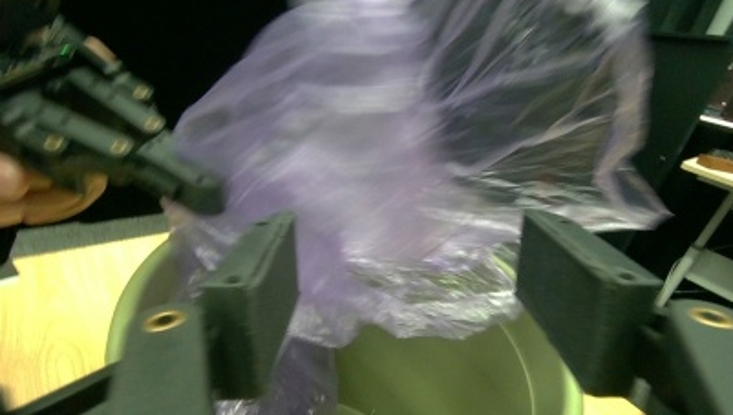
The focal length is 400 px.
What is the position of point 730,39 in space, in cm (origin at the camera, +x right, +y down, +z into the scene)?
(115.3, -53.3, 123.6)

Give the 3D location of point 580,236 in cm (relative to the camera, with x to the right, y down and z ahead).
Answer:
(4.6, 0.6, 8.5)

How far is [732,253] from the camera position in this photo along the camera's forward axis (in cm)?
155.9

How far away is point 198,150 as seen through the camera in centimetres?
17.8

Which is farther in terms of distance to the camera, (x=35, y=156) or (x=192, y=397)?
(x=35, y=156)

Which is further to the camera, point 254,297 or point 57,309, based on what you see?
point 57,309

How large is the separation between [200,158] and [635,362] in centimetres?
17.1

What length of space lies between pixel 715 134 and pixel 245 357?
74.48 inches

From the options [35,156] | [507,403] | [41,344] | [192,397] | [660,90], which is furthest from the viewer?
[660,90]

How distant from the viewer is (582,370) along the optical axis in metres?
0.07

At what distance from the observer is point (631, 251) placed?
62.12 inches

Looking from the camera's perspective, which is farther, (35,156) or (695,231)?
(695,231)

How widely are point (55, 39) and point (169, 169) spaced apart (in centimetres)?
8.9

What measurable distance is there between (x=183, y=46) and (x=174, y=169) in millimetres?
1210

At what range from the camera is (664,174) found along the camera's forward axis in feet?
4.58

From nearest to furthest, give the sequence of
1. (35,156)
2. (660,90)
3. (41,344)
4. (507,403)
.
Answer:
(35,156)
(507,403)
(41,344)
(660,90)

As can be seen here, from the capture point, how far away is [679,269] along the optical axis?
5.156ft

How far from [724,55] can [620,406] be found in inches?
54.73

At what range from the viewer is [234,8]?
4.028 feet

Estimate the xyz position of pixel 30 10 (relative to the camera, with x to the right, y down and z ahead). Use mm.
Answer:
(-150, -88, 179)

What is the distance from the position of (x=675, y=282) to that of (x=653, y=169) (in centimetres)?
51.3

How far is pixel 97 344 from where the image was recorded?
1.220 feet

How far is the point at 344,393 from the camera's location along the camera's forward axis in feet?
1.19
